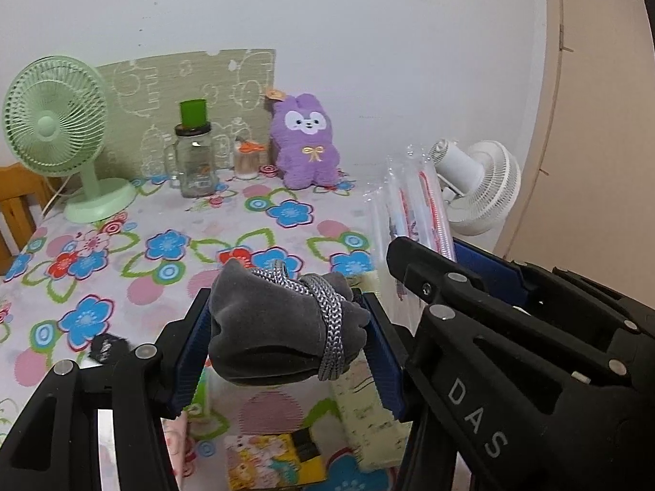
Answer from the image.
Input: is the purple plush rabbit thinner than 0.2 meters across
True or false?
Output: true
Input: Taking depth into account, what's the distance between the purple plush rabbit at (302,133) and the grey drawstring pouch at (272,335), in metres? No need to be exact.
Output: 0.55
